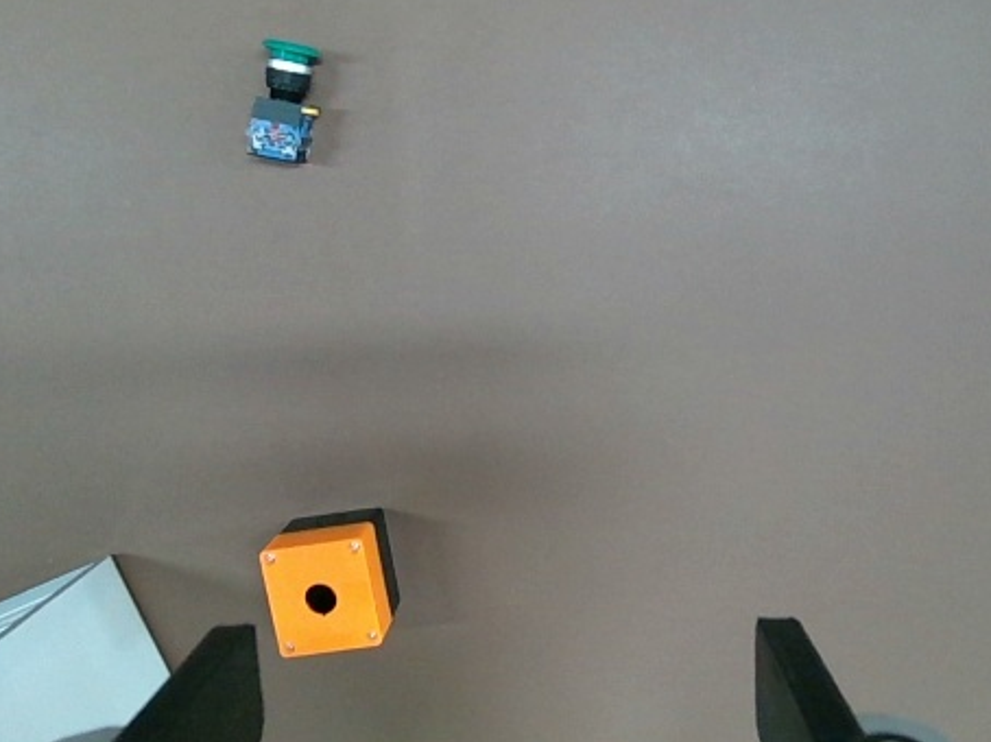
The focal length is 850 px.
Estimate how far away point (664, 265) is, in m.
0.60
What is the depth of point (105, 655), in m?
0.58
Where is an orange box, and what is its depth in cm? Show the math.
Pixel: (328, 566)
Edge pixels: (320, 515), (339, 649)
Span in pixels = sqrt((339 - 320)**2 + (649 - 515)**2) = 135 px
True span ~ 9.6 cm
Depth = focal length * true span / span in pixels = 850 * 9.6 / 135 = 60.4 cm
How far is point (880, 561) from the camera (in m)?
0.63
